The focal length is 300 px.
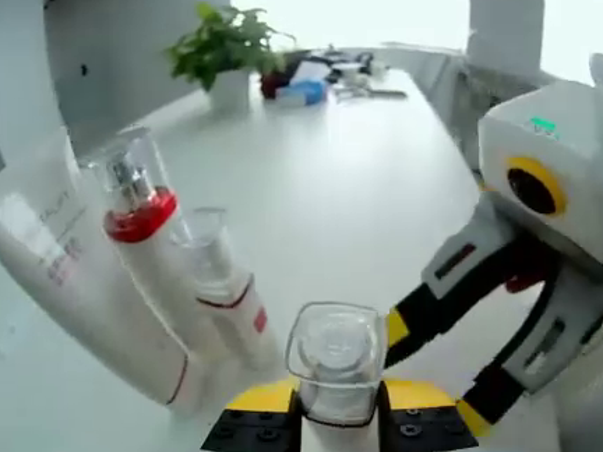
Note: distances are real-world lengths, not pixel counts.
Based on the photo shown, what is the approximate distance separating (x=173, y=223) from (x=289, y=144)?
0.423 meters

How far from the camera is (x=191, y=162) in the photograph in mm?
531

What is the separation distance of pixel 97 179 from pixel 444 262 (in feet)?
0.595

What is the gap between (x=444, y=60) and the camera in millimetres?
1610

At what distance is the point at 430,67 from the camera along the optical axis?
1.702 meters

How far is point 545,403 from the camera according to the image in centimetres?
12.7

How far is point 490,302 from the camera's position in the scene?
0.211 metres

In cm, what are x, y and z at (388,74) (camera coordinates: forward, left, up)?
(127.1, -40.5, 75.2)

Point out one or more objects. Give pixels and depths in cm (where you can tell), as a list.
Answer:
- potted plant (222, 50): 72.7 cm
- clear-capped bottle (337, 366)

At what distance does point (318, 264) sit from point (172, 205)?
0.159 metres

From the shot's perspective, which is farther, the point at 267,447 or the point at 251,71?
the point at 251,71

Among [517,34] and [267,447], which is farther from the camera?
[517,34]

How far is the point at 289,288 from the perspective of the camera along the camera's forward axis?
25.5 centimetres

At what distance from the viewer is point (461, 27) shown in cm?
154.5

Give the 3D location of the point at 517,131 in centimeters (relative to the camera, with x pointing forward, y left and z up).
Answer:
(7.5, -7.0, 3.3)

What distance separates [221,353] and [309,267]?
11.4 cm

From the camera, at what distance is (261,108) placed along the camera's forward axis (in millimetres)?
817

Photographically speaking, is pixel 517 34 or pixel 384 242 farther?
pixel 517 34
